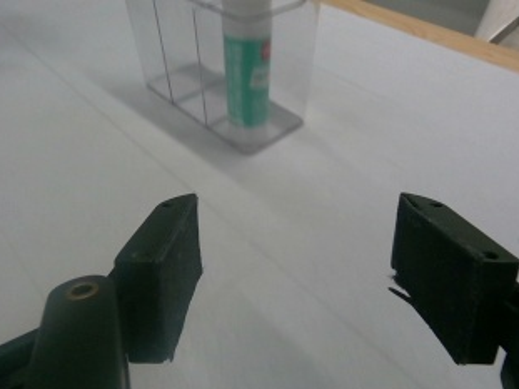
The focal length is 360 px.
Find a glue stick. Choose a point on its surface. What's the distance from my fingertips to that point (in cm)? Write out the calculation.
Where the fingertips would meet: pixel (293, 221), depth ≈ 11.2 cm
Glue stick: pixel (246, 19), depth ≈ 17.5 cm
Ahead = object depth − fingertip depth = 17.5 − 11.2 = 6.3 cm
Right of the fingertips ≈ -1.8 cm
Down from the fingertips ≈ -9.4 cm
Straight-line distance = √(ahead² + right² + down²) = √(6.3² + (-1.8)² + (-9.4)²) = 11.5 cm
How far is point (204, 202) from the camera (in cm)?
21.1
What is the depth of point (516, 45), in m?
1.837
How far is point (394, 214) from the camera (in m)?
0.208
